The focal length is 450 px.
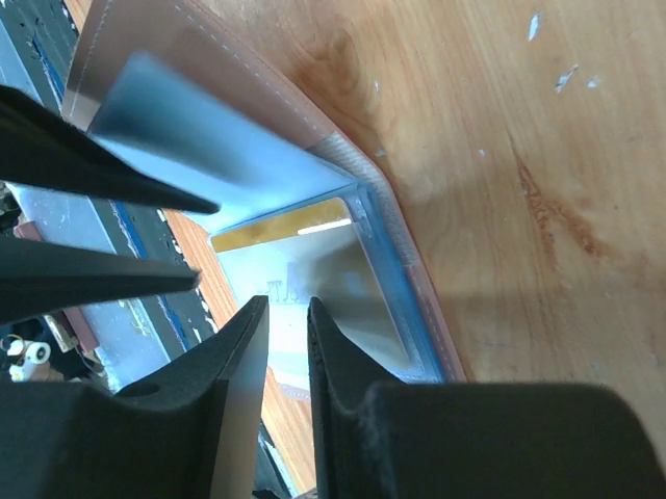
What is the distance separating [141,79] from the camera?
10.7 cm

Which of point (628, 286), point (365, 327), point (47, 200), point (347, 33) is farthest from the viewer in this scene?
point (47, 200)

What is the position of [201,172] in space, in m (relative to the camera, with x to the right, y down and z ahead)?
(-0.042, -0.024, 0.139)

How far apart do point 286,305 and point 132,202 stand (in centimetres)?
6.7

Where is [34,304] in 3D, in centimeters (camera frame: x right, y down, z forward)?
(-7.5, 1.4, 10.7)

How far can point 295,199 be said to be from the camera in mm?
136

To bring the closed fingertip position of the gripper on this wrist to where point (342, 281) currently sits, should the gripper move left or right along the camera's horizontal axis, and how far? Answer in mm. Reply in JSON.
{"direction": "right", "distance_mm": 18}

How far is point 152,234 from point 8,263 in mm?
165

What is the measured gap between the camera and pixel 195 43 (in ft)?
0.327

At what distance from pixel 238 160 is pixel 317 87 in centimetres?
3.0

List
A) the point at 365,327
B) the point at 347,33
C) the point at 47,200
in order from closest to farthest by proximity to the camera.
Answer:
the point at 347,33 → the point at 365,327 → the point at 47,200

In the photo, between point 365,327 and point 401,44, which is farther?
point 365,327

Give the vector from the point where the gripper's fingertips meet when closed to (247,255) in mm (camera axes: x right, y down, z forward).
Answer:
(-17, -16, 21)

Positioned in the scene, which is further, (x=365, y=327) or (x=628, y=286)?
(x=365, y=327)

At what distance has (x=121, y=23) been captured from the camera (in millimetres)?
99

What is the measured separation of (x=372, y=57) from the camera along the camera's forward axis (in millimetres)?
107

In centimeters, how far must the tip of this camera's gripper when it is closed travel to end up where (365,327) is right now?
2.9

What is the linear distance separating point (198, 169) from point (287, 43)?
0.046m

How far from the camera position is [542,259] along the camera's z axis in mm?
98

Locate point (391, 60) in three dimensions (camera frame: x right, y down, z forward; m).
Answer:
(0.013, -0.044, 0.104)

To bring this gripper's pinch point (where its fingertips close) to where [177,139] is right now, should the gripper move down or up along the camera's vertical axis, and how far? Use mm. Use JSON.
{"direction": "up", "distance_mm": 50}

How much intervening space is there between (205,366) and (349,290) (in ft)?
0.192

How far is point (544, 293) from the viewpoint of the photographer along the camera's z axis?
10.1cm

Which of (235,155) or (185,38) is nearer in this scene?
(185,38)

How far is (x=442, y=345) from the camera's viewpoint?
0.129 metres

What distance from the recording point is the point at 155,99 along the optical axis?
0.111 m

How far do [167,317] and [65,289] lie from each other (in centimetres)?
20.9
